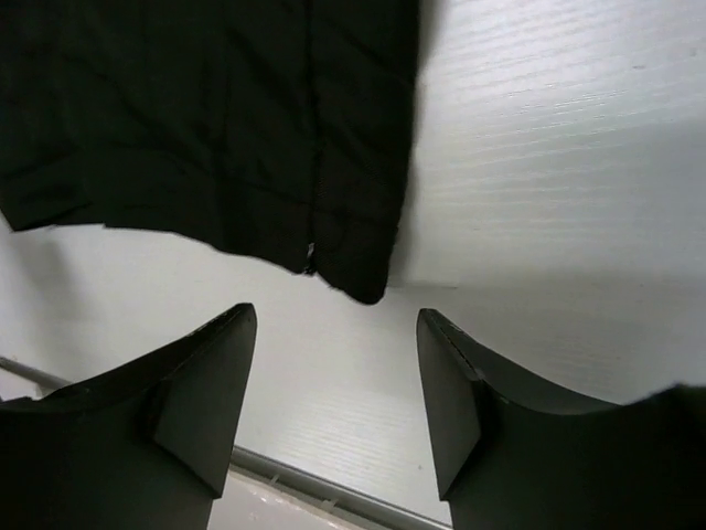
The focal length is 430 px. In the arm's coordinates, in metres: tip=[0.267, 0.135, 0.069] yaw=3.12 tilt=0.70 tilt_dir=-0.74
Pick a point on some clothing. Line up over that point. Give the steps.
Clothing: at (238, 126)
Spot straight below the gripper: (404, 265)
Offset right in the picture ≈ -0.074 m
Offset up in the picture ≈ 0.054 m
Picture right, in the arm's axes = (cos(yaw), sin(yaw)) = (cos(3.12), sin(3.12)) = (-1.000, 0.022)
Picture up, in the arm's axes = (-sin(yaw), cos(yaw)) = (-0.022, -1.000)
Move = offset right × picture right + offset up × picture up = -0.074 × (-1.000, 0.022) + 0.054 × (-0.022, -1.000) = (0.073, -0.056) m
Target = tip + move = (0.267, 0.135) + (0.073, -0.056) = (0.340, 0.079) m
Length of the move = √(0.073² + (-0.056)²) = 0.092 m
Lined up to begin with (within 0.02 m)? 0.092 ≥ 0.02, so no
